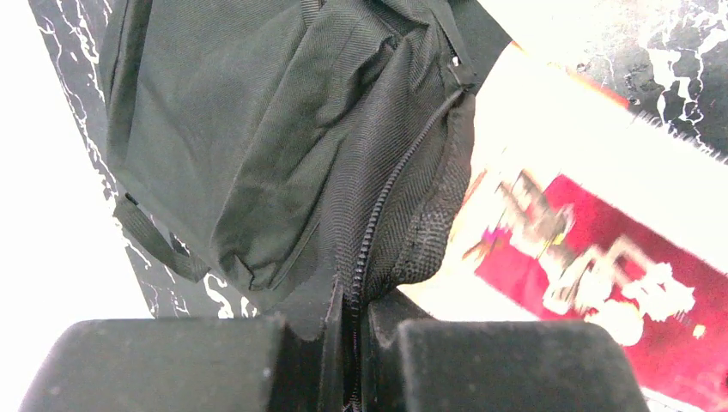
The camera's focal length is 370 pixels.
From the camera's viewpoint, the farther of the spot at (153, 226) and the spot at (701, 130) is the spot at (153, 226).
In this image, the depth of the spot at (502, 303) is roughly 8 inches.
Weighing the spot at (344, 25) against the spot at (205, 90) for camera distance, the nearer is the spot at (344, 25).
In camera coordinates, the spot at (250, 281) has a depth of 12 inches.
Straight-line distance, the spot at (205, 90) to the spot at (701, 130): 15 inches.
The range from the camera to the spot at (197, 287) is 18 inches.
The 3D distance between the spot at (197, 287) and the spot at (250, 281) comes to 7 inches.
